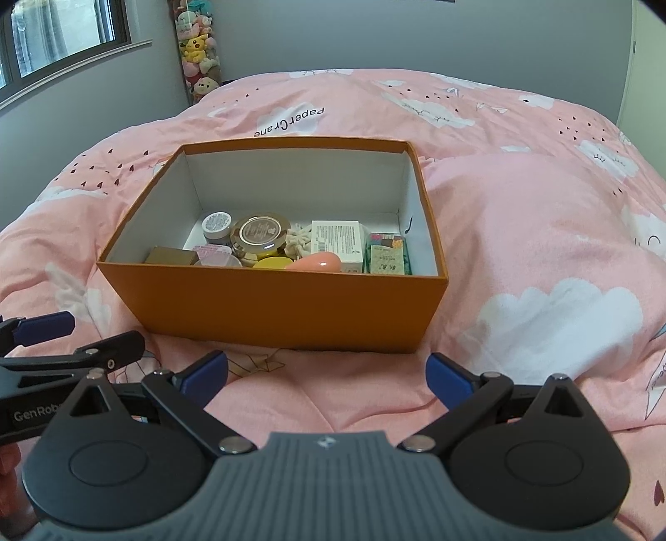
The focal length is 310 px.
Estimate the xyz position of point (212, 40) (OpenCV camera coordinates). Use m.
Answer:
(-0.768, -1.594, 1.508)

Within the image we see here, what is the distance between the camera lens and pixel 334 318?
9.55 inches

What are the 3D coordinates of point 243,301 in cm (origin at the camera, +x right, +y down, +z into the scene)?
(-6.5, 1.7, 23.5)

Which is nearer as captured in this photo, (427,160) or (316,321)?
(316,321)

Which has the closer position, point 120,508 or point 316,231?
point 120,508

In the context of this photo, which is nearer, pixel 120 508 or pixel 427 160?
pixel 120 508

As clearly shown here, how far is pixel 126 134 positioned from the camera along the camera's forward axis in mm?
588

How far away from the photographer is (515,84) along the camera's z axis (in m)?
1.491

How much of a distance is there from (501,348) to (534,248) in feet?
0.283

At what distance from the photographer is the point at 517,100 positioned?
2.637 feet

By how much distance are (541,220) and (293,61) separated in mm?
2062

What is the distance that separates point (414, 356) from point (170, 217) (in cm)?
31.9

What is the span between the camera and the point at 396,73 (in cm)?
97.5

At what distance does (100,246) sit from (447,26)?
2.097 m

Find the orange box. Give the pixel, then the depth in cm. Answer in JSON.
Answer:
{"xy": [275, 308], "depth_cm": 23.9}

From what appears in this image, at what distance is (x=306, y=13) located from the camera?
1423 millimetres

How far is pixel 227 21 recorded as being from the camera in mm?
1466

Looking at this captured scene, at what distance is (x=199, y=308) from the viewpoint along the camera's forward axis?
0.249m
